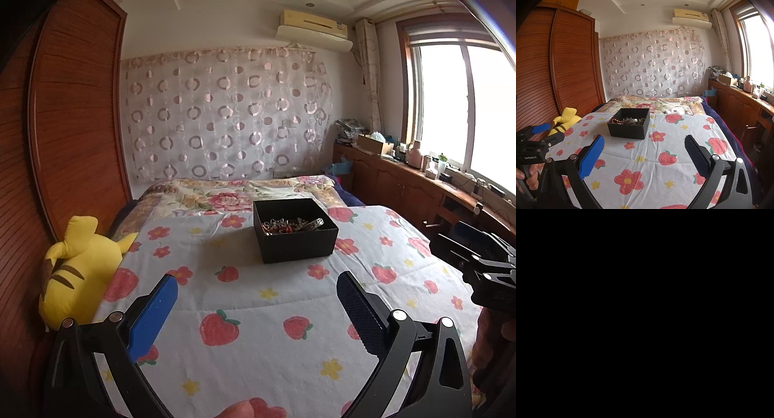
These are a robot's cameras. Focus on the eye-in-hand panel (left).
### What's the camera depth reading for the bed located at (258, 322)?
22.5 cm

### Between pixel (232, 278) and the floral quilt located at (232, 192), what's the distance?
107.0 cm

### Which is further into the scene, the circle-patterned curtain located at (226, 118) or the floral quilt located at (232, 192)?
the circle-patterned curtain

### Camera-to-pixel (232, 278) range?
29.3 cm

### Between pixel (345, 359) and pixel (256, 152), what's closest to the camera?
pixel (345, 359)

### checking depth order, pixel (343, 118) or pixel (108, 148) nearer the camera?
pixel (108, 148)

